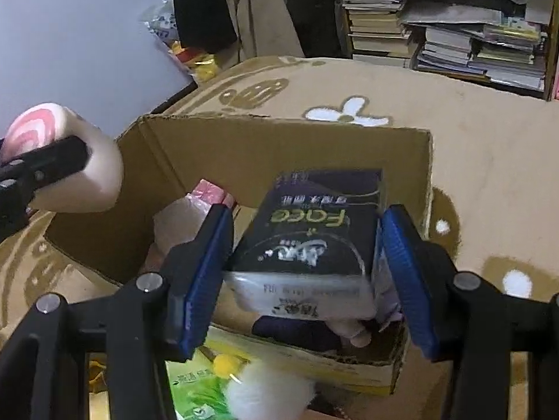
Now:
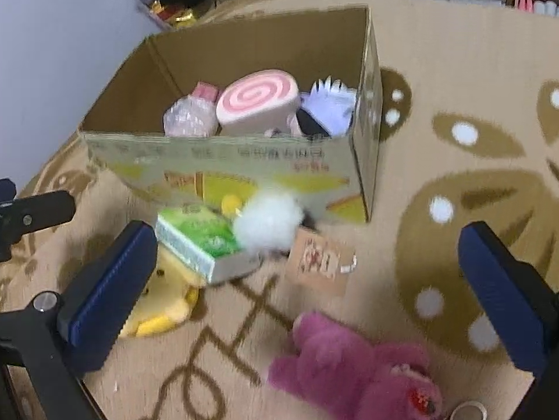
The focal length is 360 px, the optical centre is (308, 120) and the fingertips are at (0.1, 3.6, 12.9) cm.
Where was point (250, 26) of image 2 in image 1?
[272, 128]
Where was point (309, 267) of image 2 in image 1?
out of view
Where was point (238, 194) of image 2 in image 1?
[237, 355]
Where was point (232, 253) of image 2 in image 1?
out of view
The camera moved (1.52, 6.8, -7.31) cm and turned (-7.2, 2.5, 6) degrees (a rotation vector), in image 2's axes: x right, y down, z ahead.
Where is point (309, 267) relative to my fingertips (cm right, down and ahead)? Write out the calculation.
Same point in image 1: out of view, so can't triangulate
Depth: about 23.8 cm
Right of the camera: about 0.1 cm
Down from the camera: about 10.4 cm
Offset = (right, down, depth) - fingertips = (0.1, 10.4, 23.8) - (0.1, 3.6, 12.9) = (0.0, 6.8, 10.9) cm
Between the fingers? no
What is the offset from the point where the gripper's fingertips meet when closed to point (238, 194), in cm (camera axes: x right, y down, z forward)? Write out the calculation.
Same point in image 1: (237, 355)
Lens distortion: too large to triangulate
Depth: about 27.6 cm
Right of the camera: about -5.5 cm
Down from the camera: about 5.8 cm
Offset = (right, down, depth) - fingertips = (-5.5, 5.8, 27.6) - (0.1, 3.6, 12.9) = (-5.6, 2.2, 14.7) cm
Between the fingers? no
